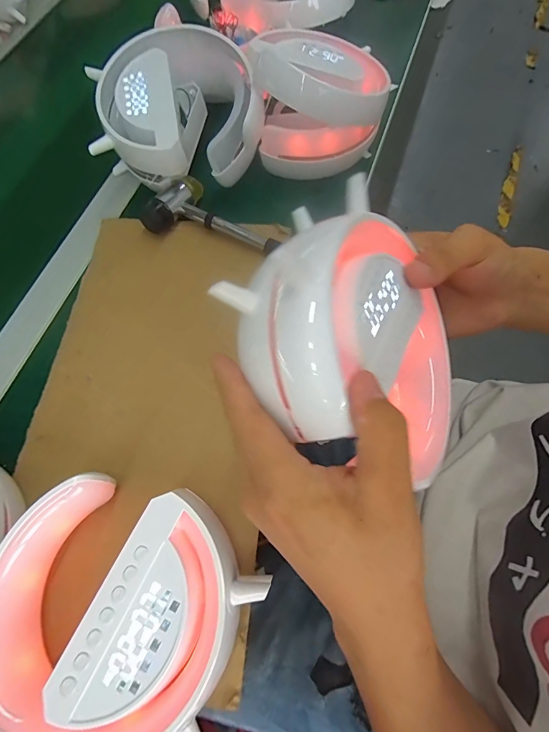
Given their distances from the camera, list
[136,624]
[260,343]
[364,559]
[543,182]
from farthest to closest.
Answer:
[543,182] > [136,624] > [260,343] > [364,559]

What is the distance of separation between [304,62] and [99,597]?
497 millimetres

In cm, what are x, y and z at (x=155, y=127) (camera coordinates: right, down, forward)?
(-11.2, -22.6, 35.6)

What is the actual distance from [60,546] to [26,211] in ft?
2.355

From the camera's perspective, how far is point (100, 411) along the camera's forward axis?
0.323 m

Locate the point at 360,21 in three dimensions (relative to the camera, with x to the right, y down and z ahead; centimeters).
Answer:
(11.9, -48.0, 52.4)

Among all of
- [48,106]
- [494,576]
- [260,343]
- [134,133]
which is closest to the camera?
[260,343]

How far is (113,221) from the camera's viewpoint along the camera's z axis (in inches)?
15.90

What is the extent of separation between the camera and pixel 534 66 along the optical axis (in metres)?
1.574

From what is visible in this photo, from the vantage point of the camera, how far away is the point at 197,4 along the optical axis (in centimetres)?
50.9

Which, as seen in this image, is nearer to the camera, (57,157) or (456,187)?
(57,157)

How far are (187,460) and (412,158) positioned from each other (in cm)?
151.3

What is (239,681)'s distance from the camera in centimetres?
24.3

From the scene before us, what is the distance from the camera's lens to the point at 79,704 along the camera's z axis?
19.5 cm

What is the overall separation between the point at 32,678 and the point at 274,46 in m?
0.560

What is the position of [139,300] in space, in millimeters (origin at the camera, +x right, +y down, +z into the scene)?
(-129, -62, 358)

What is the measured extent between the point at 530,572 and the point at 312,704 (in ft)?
0.777

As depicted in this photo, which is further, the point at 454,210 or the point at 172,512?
the point at 454,210

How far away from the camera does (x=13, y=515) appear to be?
267mm

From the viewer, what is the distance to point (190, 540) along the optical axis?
237 millimetres

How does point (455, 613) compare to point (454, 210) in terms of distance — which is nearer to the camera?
point (455, 613)

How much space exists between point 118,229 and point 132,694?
1.256 ft

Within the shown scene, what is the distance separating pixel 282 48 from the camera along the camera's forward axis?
39.1 cm
